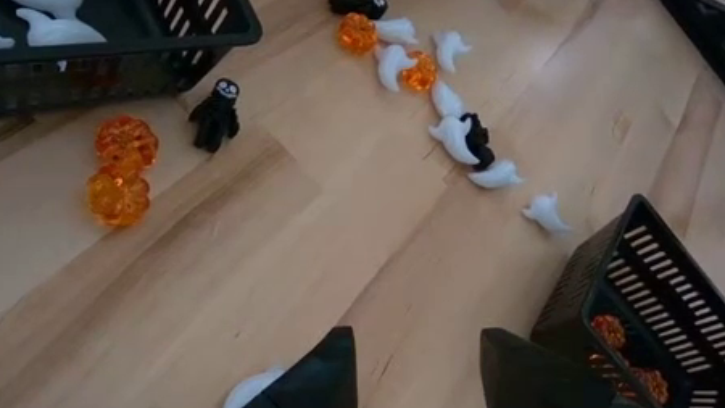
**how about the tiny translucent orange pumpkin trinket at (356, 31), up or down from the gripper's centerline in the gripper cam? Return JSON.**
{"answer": "up"}

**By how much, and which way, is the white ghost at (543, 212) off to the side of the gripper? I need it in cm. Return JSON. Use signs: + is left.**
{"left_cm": -9.2}

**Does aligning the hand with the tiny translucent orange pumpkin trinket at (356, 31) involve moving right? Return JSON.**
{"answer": false}

